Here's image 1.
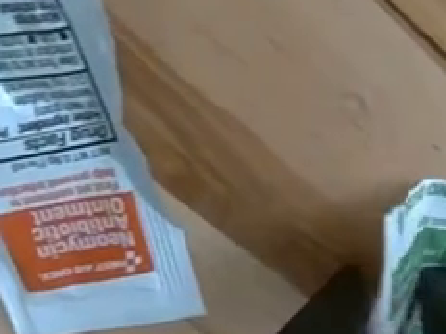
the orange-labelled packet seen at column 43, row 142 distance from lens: 72 mm
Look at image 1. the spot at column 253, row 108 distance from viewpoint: 69 mm
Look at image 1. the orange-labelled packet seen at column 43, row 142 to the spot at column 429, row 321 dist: 57 mm
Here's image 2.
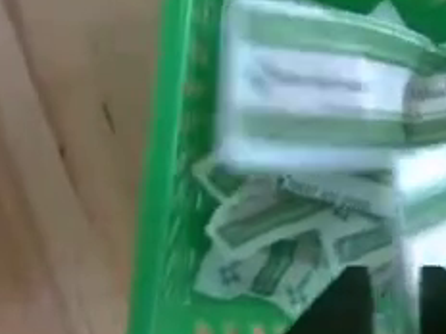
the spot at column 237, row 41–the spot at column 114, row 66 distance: 40 mm
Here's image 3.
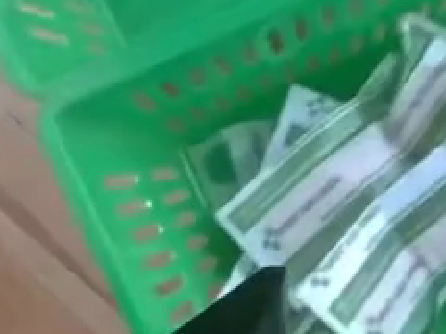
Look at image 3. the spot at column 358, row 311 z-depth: 155 mm
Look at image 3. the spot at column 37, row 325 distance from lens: 205 mm
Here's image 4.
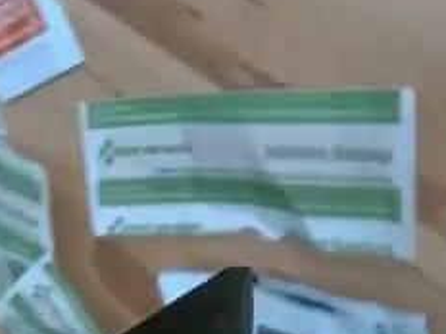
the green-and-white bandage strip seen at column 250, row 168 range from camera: 143 mm
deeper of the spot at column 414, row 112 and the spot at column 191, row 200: the spot at column 191, row 200
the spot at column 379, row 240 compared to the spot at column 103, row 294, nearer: the spot at column 379, row 240
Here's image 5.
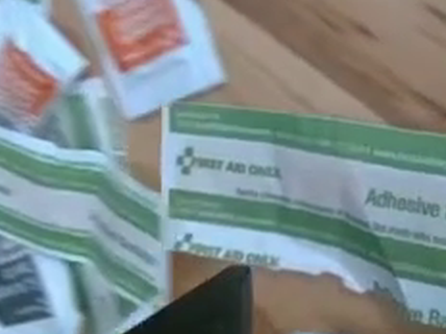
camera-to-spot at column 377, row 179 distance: 114 mm
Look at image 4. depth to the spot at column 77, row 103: 167 mm
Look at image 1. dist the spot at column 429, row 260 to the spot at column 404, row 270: 4 mm
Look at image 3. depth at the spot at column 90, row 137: 148 mm
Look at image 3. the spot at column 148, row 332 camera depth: 137 mm
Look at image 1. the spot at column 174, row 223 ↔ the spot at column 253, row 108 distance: 17 mm
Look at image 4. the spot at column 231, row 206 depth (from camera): 149 mm
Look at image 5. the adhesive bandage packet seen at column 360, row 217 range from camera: 118 mm
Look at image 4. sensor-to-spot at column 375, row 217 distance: 129 mm
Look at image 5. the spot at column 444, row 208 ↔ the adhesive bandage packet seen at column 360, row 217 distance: 18 mm
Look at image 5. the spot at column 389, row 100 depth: 109 mm
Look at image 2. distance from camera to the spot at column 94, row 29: 159 mm
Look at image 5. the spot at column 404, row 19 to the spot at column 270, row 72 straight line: 31 mm
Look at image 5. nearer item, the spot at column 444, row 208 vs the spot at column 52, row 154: the spot at column 444, row 208
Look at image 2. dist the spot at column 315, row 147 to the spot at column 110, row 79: 56 mm
